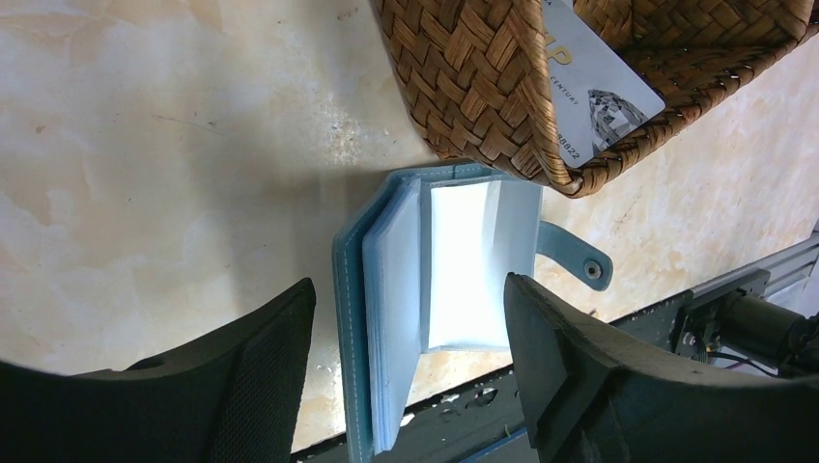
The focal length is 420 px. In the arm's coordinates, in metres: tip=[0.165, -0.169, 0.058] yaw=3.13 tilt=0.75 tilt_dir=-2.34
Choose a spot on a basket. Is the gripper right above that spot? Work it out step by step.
Basket: pixel (697, 45)
Going straight down, the gripper lands at: (357, 242)
Error right in the image ≈ 0.173 m
Error up in the image ≈ 0.087 m
Image right, in the arm's axes = (cos(yaw), sin(yaw)) = (cos(3.13), sin(3.13)) = (-1.000, 0.012)
Image up, in the arm's axes = (-sin(yaw), cos(yaw)) = (-0.012, -1.000)
Move = error right * image right + error up * image up = 0.173 * (-1.000, 0.012) + 0.087 * (-0.012, -1.000) = (-0.174, -0.085) m
New position = tip + move = (0.165, -0.169) + (-0.174, -0.085) = (-0.009, -0.254) m
Distance to move = sqrt((-0.174)^2 + (-0.085)^2) = 0.194 m
Lined up (within 0.02 m)? 0.194 >= 0.02, so no
